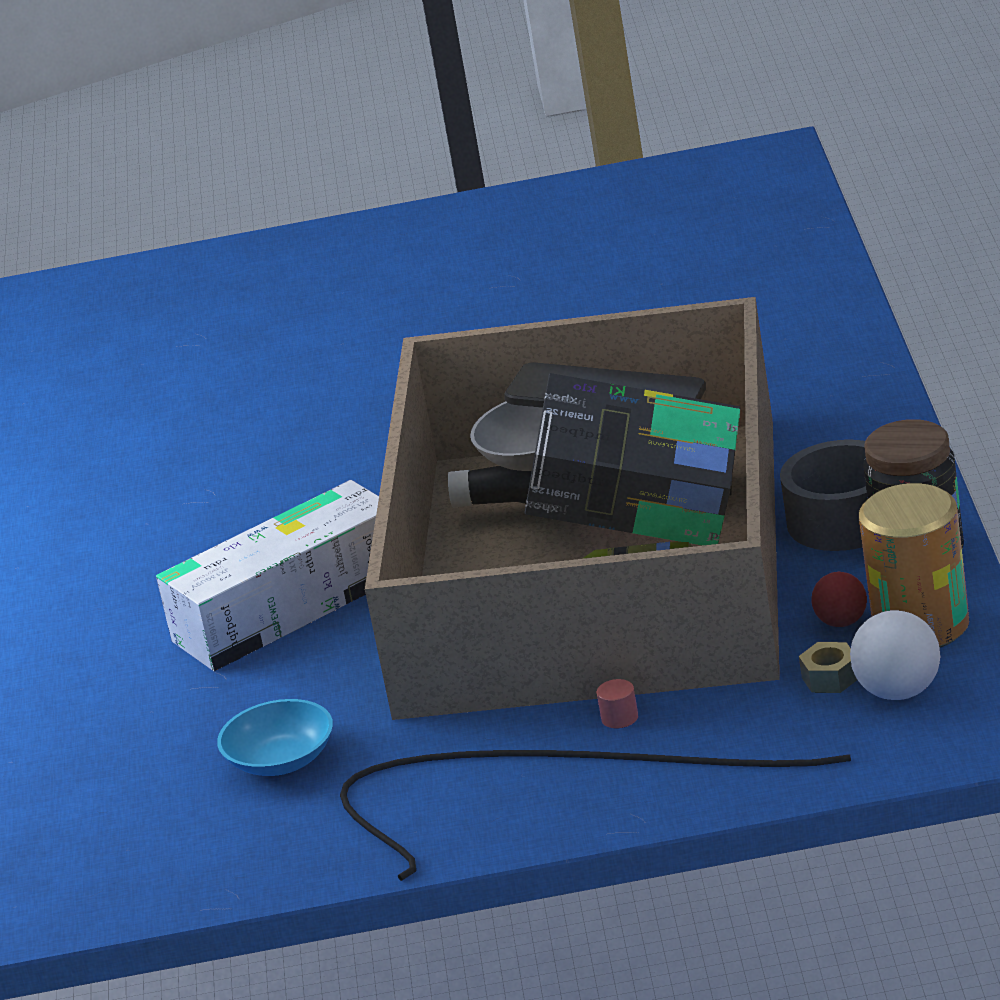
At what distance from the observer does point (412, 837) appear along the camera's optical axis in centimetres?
269.1

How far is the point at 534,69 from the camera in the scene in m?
5.99

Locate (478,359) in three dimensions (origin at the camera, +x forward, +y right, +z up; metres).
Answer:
(3.108, -0.018, 0.119)

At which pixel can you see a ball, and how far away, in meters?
[839, 599], 2.815 meters

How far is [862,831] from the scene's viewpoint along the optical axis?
8.686 ft

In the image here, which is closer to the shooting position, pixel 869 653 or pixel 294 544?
pixel 869 653

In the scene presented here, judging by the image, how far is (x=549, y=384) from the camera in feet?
9.53

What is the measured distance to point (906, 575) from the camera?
2757 mm

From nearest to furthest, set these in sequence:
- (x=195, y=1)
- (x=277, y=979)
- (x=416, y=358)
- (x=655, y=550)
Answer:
1. (x=655, y=550)
2. (x=416, y=358)
3. (x=277, y=979)
4. (x=195, y=1)

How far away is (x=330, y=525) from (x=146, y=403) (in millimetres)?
431

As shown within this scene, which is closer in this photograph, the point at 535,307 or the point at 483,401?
the point at 483,401

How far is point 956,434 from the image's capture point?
15.650ft

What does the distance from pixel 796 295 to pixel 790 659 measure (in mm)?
598

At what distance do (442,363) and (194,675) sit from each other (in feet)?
1.21

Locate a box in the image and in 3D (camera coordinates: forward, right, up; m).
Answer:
[271, 577], at (2.931, -0.182, -0.062)

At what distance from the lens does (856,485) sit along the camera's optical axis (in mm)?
3002

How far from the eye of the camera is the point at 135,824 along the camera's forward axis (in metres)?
2.76

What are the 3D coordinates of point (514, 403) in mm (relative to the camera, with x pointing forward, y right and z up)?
(3004, 12, 79)

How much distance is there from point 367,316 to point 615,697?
0.77 m
